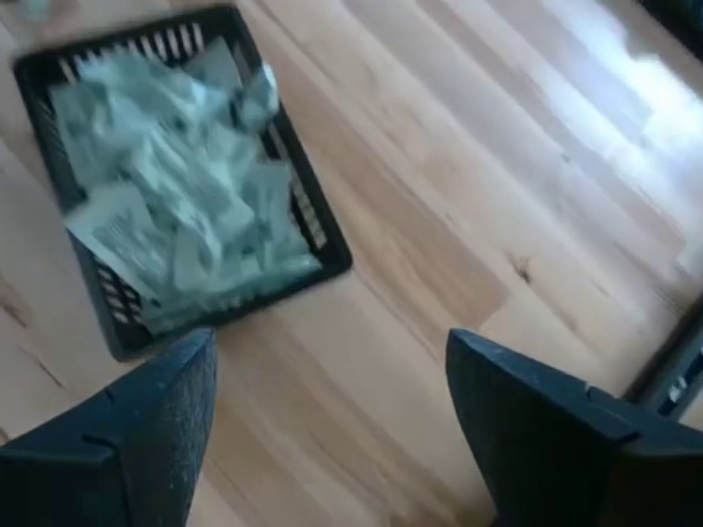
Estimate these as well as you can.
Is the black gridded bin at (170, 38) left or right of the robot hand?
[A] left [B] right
[A] left

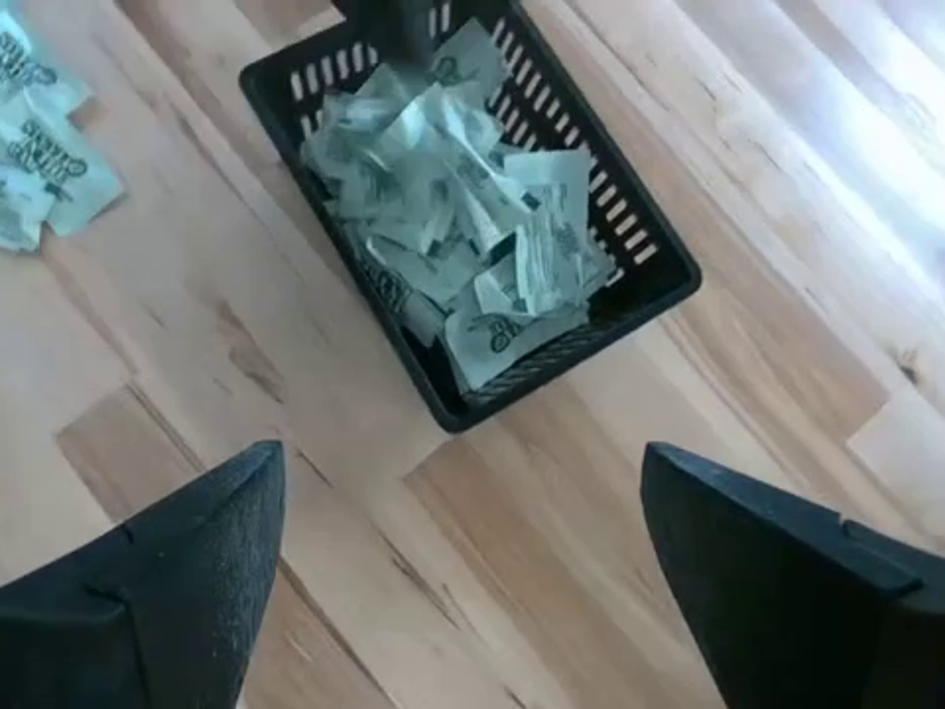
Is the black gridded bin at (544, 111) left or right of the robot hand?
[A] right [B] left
[A] right

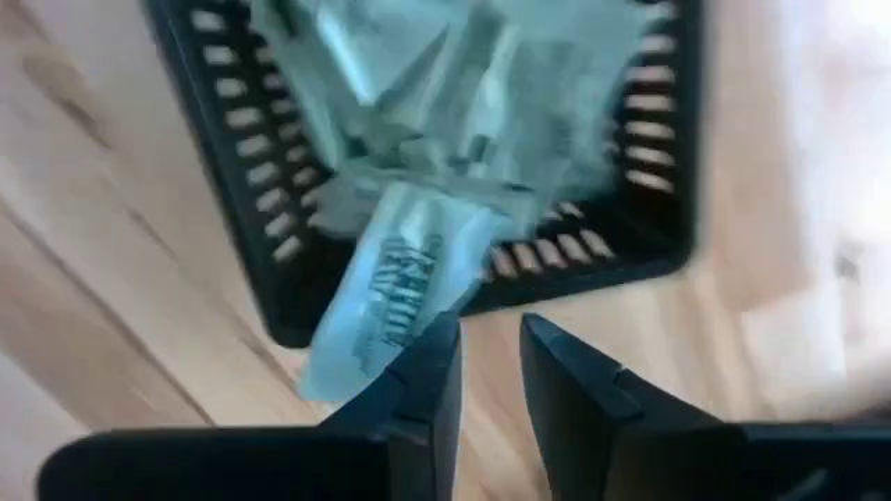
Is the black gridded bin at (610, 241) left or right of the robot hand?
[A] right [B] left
[A] right

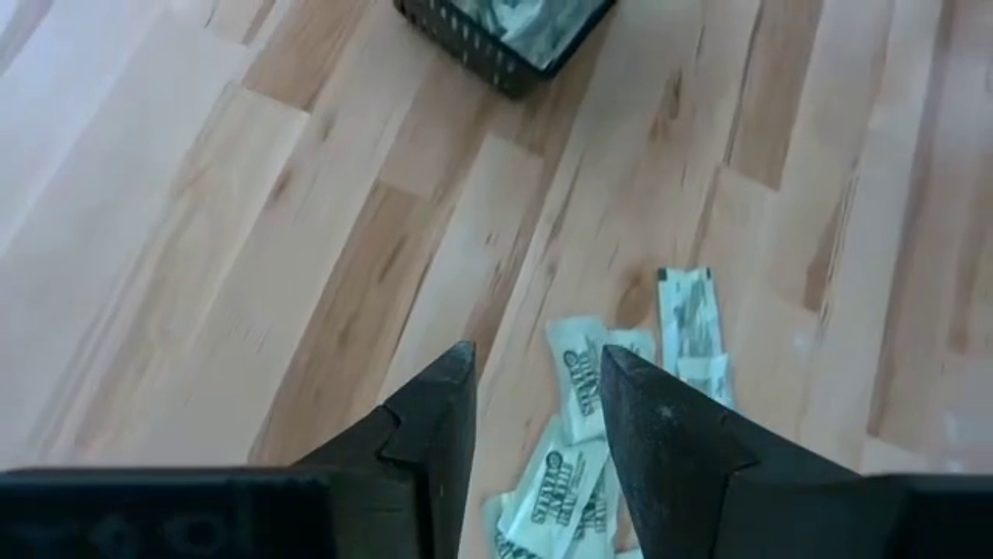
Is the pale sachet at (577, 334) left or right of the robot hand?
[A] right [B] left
[A] right

